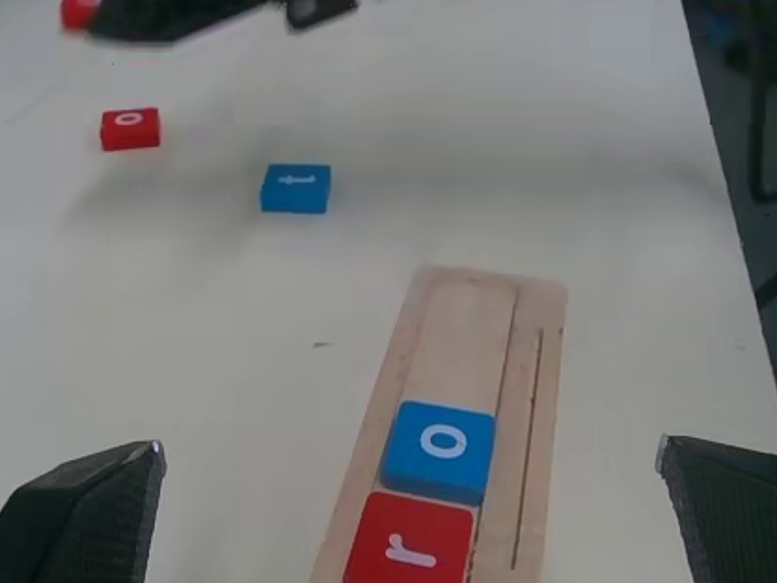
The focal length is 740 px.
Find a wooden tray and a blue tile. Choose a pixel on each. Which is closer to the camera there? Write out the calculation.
Wooden tray: pixel (477, 336), depth ≈ 25.4 cm
Blue tile: pixel (440, 447), depth ≈ 21.1 cm
Compare the depths: 21.1 < 25.4
Closer to the camera: blue tile
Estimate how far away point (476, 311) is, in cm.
26.4
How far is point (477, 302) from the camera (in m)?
0.268
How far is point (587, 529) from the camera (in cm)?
20.0
